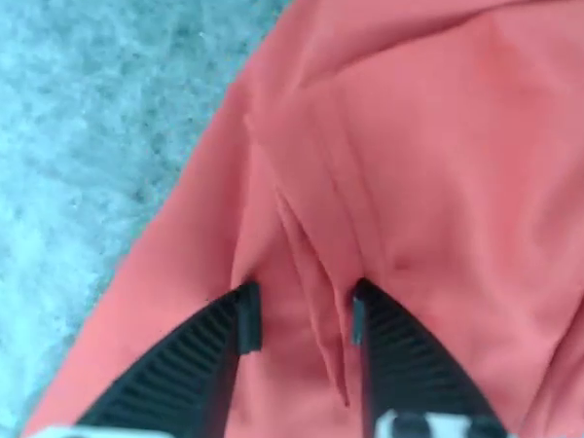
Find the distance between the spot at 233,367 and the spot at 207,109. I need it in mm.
66 millimeters.

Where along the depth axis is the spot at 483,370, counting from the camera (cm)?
13.2 centimeters.

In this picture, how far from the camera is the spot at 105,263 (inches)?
5.0 inches.

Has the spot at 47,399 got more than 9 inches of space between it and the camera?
No.

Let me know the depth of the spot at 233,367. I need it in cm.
11.1 centimeters.

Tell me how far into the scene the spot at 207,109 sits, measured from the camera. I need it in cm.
11.2 centimeters.

